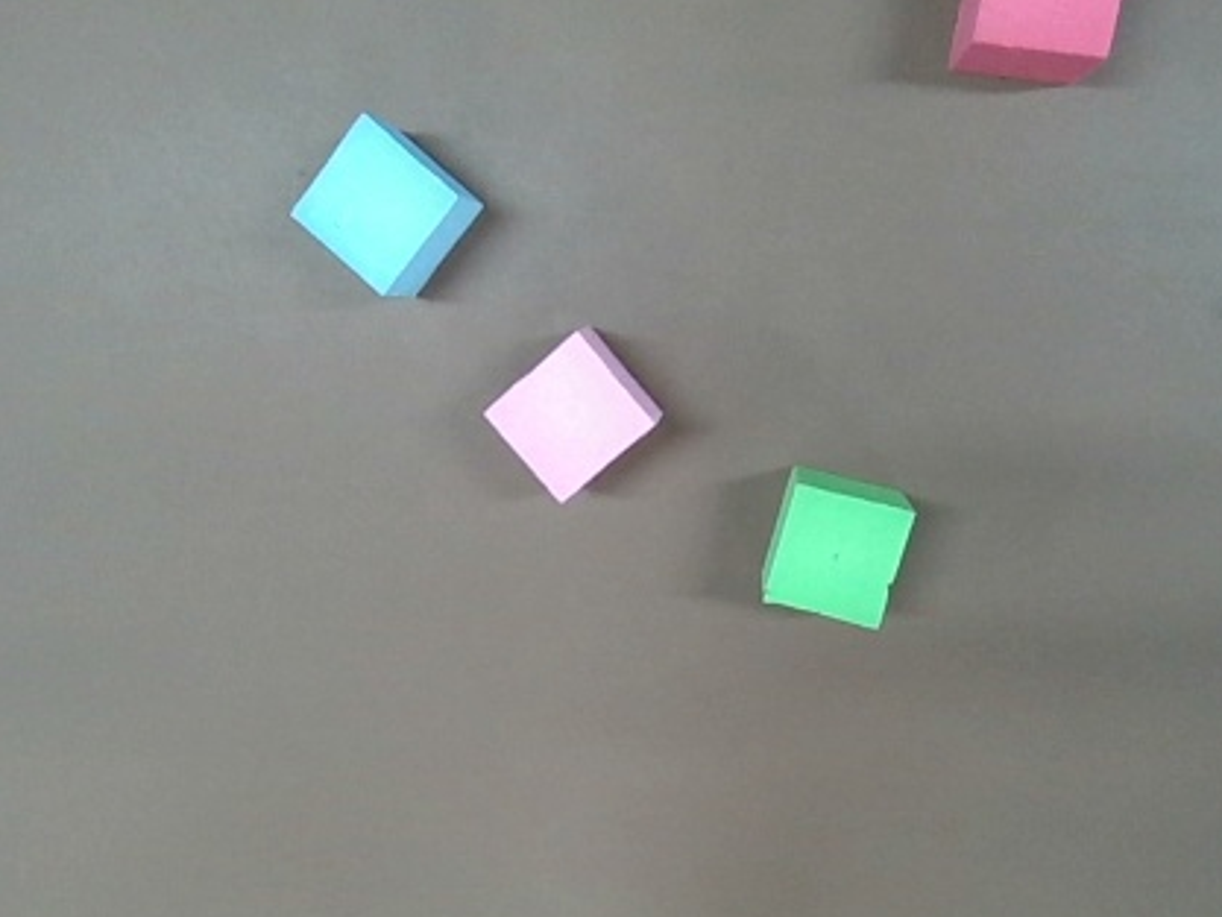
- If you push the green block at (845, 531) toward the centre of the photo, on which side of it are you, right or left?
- Right.
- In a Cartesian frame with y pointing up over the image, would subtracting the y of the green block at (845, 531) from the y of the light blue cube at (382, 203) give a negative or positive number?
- Positive.
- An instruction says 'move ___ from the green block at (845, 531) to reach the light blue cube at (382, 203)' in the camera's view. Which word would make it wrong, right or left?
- Right.
